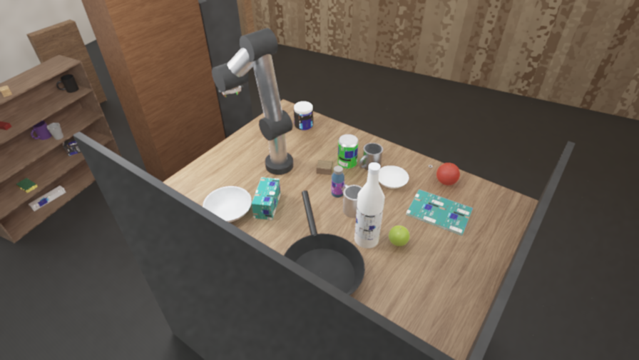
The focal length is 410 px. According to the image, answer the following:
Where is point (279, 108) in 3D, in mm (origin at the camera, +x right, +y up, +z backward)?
(-133, 238, -1394)

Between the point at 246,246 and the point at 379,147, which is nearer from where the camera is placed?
the point at 246,246

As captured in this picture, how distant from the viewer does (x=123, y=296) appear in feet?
6.868

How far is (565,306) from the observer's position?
6.682 feet

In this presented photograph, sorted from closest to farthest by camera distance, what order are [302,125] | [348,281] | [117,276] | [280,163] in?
[348,281], [280,163], [302,125], [117,276]

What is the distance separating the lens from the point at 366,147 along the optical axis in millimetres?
1547

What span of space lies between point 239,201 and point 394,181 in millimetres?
555

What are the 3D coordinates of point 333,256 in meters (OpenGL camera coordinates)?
(0.042, -0.232, -1.255)

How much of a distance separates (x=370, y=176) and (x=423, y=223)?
348 mm

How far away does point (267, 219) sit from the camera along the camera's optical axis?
136.9 centimetres

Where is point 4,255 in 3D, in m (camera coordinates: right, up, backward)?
(-1.737, -0.415, -2.289)

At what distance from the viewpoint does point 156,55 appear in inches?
84.33

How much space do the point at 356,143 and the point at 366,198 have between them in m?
0.385

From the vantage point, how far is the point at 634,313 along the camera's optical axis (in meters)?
2.006

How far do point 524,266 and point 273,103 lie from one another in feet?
5.458

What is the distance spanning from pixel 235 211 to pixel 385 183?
1.756 feet

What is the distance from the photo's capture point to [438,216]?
4.481 feet

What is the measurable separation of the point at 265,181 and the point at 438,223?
0.585 meters

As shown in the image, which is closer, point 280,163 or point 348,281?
point 348,281

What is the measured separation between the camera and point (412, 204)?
1405mm

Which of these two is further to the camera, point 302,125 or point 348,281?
point 302,125

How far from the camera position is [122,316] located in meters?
2.013

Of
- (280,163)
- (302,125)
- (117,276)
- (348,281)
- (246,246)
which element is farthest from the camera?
(117,276)
